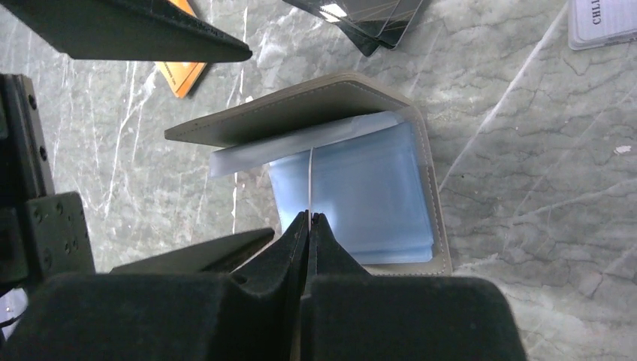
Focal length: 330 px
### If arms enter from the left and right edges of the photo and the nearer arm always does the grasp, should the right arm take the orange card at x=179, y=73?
no

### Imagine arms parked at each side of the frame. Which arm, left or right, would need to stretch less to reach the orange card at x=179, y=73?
left

